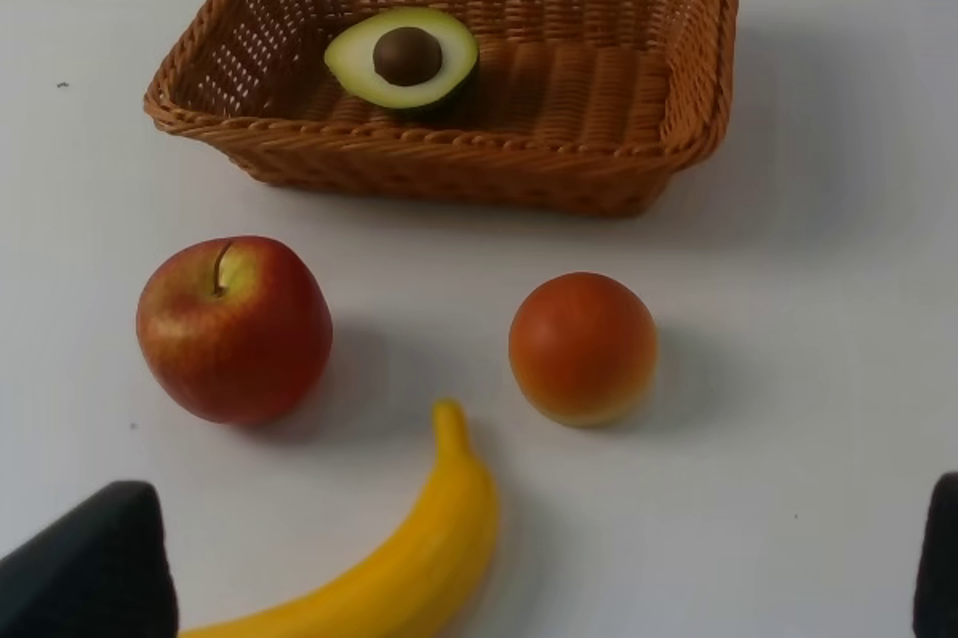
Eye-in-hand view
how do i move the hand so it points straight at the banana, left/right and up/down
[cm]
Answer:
left 4.4 cm, down 16.8 cm
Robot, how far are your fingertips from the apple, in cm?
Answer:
about 29.8 cm
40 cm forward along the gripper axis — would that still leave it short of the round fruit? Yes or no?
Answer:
no
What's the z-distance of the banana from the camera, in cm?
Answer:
about 35.9 cm
